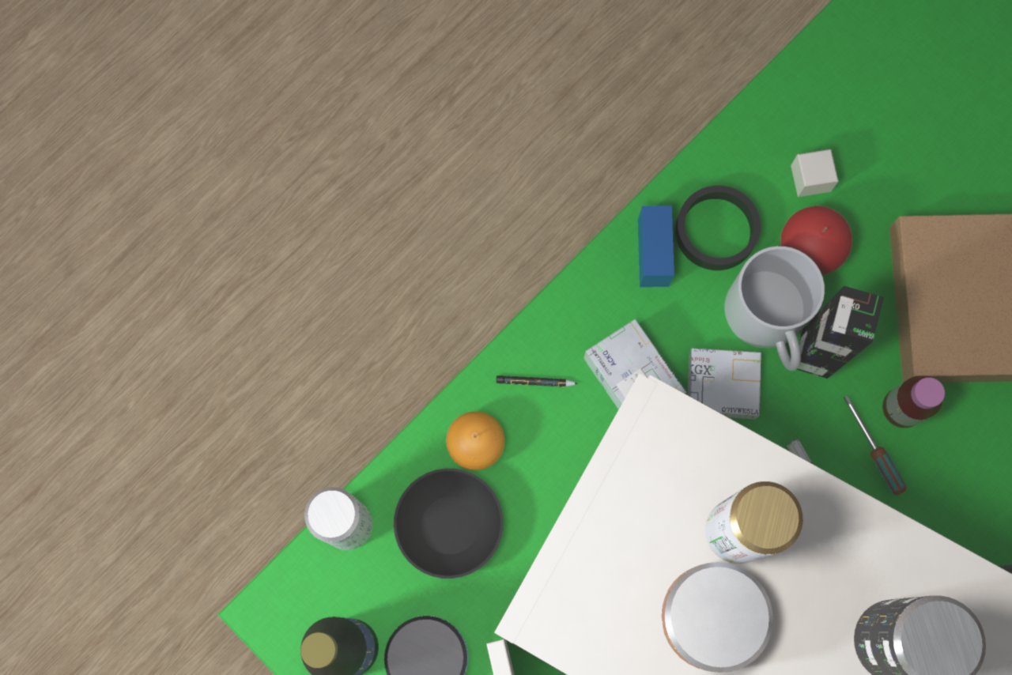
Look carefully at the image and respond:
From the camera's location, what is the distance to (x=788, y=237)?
141.1cm

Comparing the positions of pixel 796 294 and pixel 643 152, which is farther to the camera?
pixel 643 152

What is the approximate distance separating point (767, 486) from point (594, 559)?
18.4 centimetres

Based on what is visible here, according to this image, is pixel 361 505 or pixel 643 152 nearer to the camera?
pixel 361 505

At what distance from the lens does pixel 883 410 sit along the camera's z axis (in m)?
1.42

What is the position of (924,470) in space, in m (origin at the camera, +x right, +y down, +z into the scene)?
(0.449, 0.143, 1.408)

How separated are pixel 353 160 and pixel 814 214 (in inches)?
43.19

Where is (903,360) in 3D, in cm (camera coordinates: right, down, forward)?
(43.1, 2.5, 142.5)

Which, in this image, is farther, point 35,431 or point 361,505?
point 35,431

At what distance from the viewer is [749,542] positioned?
944 millimetres

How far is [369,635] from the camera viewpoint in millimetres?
1306

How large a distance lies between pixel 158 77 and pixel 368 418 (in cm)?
72.7

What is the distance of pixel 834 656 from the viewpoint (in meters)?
1.05

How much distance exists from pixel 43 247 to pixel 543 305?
1184mm

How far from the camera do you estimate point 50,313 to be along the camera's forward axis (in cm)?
224.6

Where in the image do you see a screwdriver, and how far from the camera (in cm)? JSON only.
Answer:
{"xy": [880, 457], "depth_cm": 139.4}

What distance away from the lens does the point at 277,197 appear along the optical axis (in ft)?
7.51

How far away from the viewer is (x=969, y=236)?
4.661 ft
